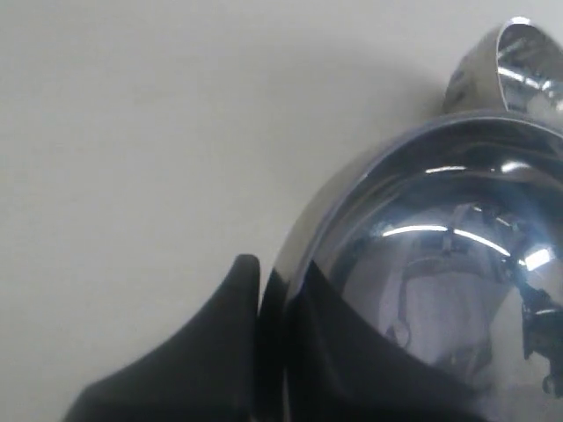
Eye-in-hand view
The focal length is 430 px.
What's the camera's distance to the held bowl at x=520, y=61? Answer: 33.4cm
How far into the scene is pixel x=64, y=184, counting from the camera? Answer: 18.9cm
Give me the range from the camera to pixel x=289, y=63. Answer: 28.3cm
camera to pixel x=329, y=156 distance pls Answer: 27.4cm
Which object lies further away from the lens, pixel x=298, y=367 or pixel x=121, y=166? Answer: Pixel x=121, y=166
